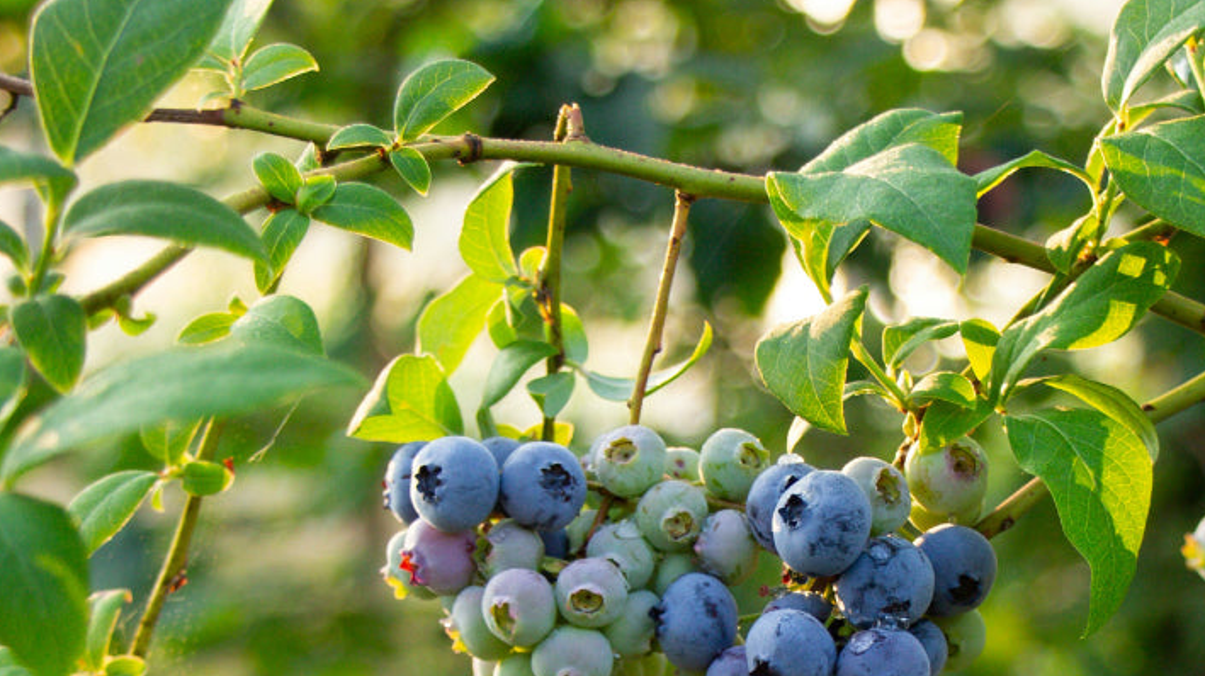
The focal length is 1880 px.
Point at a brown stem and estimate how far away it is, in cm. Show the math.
Pixel: (660, 304)
Edges: (633, 422), (684, 194)
Span in the image = √((684 - 633)² + (422 - 194)²) = 234 px
Actual span ≈ 3.9 cm
Depth = focal length · actual span / span in the image = 1880 · 3.9 / 234 = 31.3 cm
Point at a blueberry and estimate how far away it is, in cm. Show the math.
Pixel: (821, 523)
Edges: (797, 573), (845, 474)
Span in the image = √((845 - 797)² + (573 - 474)²) = 110 px
Actual span ≈ 1.6 cm
Depth = focal length · actual span / span in the image = 1880 · 1.6 / 110 = 27.3 cm
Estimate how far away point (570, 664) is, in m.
0.293
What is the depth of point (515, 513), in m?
0.296
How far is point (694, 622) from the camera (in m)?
0.292
